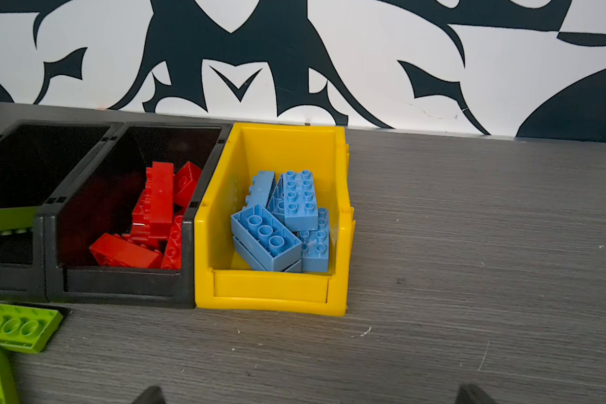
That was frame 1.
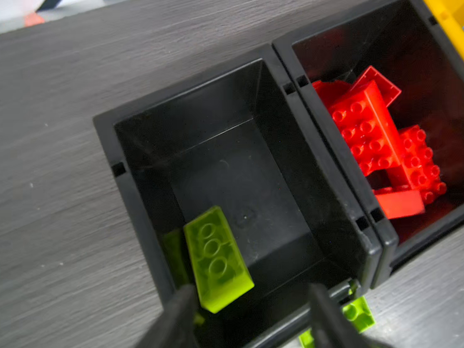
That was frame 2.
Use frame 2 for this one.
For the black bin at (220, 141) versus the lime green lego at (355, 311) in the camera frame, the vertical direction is up.
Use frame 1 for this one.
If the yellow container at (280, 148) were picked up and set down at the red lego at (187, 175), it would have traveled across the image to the left.
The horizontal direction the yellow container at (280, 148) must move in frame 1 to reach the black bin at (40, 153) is left.
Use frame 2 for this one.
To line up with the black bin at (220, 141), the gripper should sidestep left.
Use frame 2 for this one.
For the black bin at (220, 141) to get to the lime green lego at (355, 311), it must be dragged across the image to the right.
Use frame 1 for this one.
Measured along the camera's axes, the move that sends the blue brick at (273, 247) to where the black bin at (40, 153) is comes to 277 mm left, 91 mm up and 100 mm forward.
